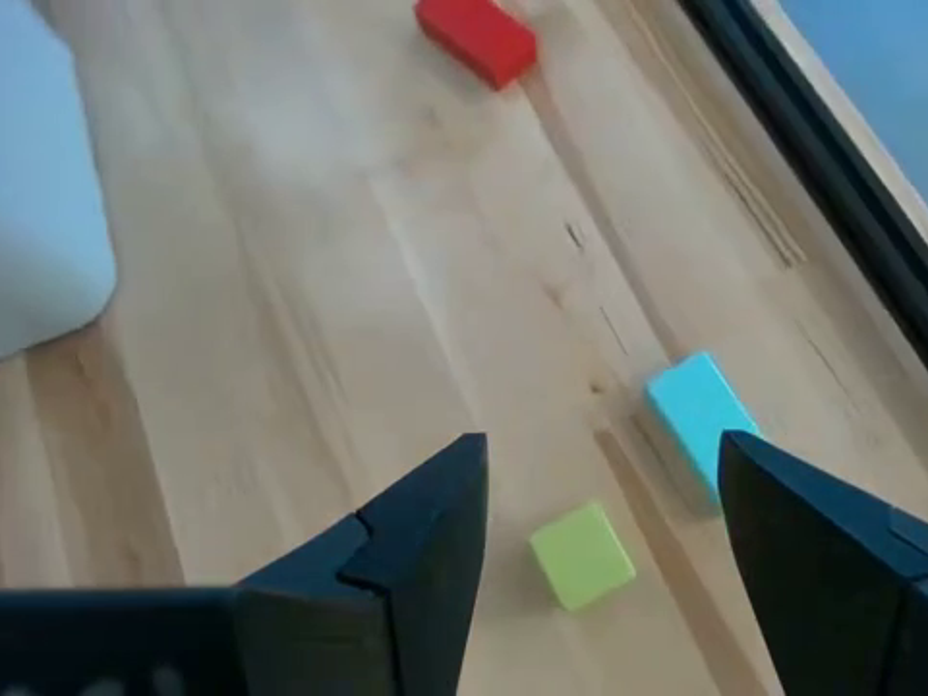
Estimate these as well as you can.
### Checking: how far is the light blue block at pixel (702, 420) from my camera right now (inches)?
I'd estimate 10.1 inches.

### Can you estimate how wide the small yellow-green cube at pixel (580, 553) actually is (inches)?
roughly 1.2 inches

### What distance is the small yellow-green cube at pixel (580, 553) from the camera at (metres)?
Its depth is about 0.229 metres.

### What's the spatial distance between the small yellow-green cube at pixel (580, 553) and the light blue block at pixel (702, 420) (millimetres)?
Straight line: 74 millimetres.

